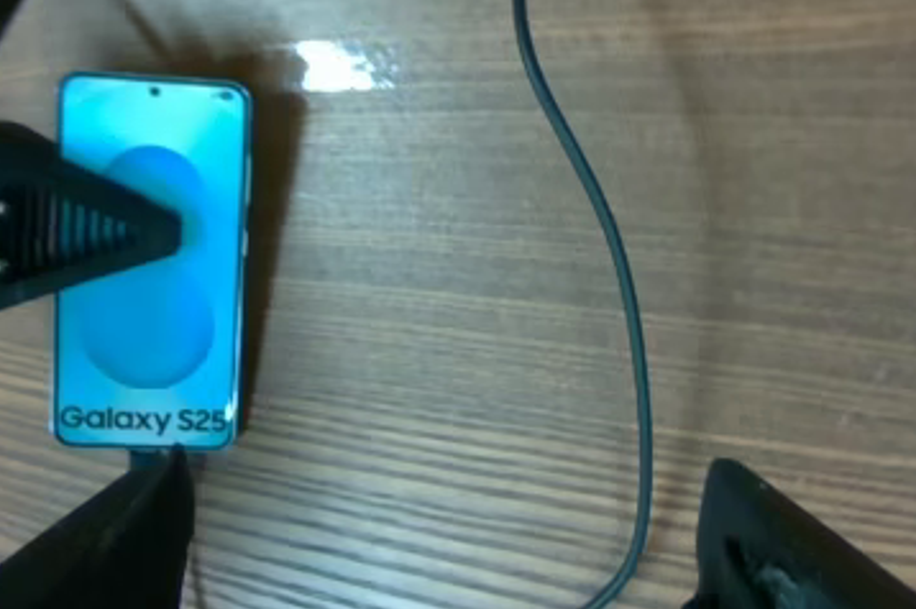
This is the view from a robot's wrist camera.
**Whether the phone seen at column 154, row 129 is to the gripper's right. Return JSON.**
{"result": false}

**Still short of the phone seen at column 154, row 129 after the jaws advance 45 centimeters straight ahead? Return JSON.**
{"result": false}

